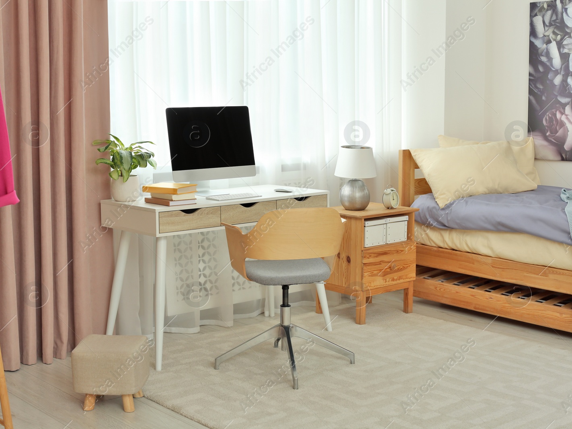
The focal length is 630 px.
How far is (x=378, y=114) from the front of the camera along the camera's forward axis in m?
4.07

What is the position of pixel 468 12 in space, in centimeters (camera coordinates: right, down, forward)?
(127, -140, 437)

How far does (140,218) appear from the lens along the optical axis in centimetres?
278

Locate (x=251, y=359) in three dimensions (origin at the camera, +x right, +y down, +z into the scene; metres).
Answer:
(-0.15, 0.66, 2.82)

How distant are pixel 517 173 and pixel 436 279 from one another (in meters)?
0.82

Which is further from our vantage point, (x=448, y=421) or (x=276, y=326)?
(x=276, y=326)

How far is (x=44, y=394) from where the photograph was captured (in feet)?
8.06

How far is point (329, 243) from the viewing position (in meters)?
2.63

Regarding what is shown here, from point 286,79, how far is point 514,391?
6.85 ft

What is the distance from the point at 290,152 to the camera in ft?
12.1

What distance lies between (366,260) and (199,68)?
1364 millimetres

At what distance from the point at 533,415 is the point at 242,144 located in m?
1.85

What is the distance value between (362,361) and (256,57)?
175cm

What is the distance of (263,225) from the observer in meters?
2.47

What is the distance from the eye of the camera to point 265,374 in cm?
264

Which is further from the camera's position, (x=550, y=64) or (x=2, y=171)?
(x=550, y=64)

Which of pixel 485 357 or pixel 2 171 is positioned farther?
pixel 485 357

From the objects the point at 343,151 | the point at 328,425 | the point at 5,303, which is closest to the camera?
the point at 328,425

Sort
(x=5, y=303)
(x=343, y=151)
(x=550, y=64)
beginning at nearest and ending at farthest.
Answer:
(x=5, y=303)
(x=343, y=151)
(x=550, y=64)

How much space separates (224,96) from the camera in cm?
339

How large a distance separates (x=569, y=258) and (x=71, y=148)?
2402 mm

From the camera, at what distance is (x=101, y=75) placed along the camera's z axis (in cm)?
291

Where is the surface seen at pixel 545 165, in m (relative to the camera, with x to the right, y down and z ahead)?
(1.78, -0.34, 4.32)
